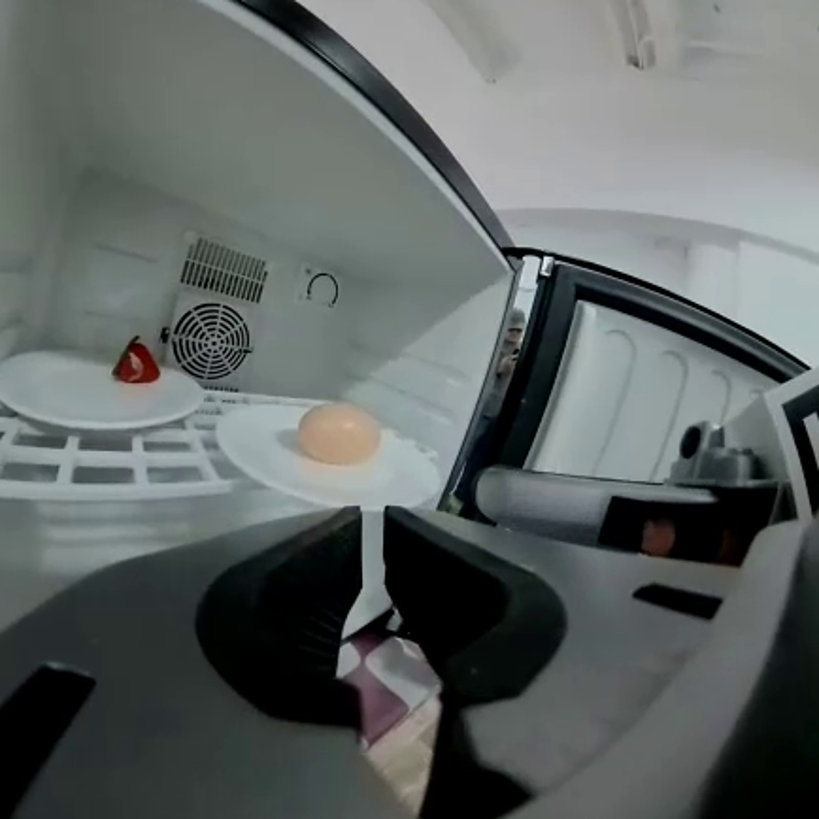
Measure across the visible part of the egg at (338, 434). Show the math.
Actual size ≈ 5.1 cm
Edges: (297, 429), (379, 440)
Size in the image = √((379 - 297)² + (440 - 429)²) = 83 px
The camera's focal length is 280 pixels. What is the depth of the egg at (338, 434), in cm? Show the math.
Depth = focal length · actual size / size in the image = 280 · 5.1 / 83 = 17.2 cm
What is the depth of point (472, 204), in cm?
17.5
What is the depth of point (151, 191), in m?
0.192
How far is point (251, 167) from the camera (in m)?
0.158
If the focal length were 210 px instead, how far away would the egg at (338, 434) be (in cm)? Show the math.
Depth = focal length · actual size / size in the image = 210 · 5.1 / 83 = 12.9 cm
